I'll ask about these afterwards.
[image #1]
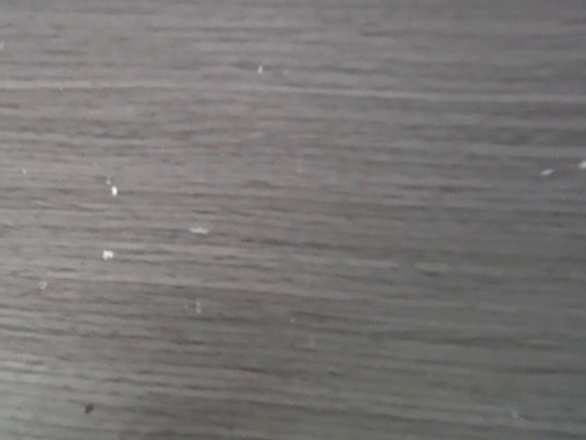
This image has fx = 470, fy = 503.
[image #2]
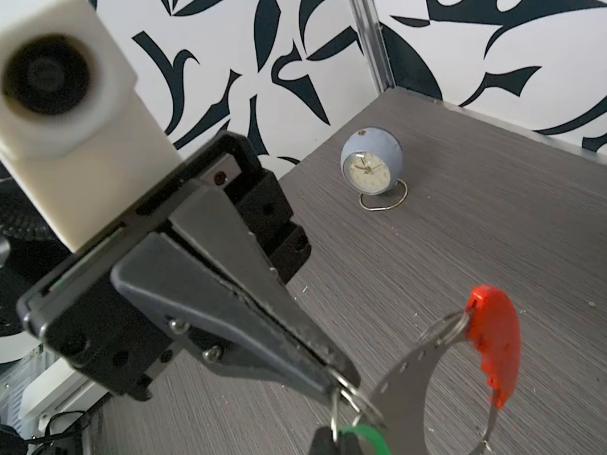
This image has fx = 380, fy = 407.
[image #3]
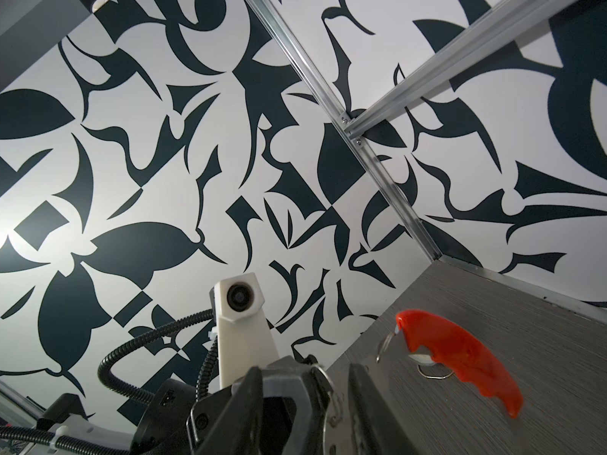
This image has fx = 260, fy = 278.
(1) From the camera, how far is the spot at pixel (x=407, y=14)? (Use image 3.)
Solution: 33.3 centimetres
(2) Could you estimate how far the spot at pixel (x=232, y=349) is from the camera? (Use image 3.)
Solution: 19.4 centimetres
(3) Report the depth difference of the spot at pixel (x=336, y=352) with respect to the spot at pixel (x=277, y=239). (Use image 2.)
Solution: -7.5 centimetres
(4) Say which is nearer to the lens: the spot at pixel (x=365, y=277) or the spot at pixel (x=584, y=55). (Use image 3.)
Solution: the spot at pixel (x=584, y=55)
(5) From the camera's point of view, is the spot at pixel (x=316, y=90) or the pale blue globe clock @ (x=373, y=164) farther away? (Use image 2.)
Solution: the spot at pixel (x=316, y=90)
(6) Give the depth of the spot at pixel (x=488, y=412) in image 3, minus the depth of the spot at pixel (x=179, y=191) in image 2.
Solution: 21.8 centimetres
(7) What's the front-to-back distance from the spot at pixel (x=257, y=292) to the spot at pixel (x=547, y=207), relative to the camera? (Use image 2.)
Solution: 31.9 centimetres
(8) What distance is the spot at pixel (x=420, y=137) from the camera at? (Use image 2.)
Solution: 62.9 centimetres
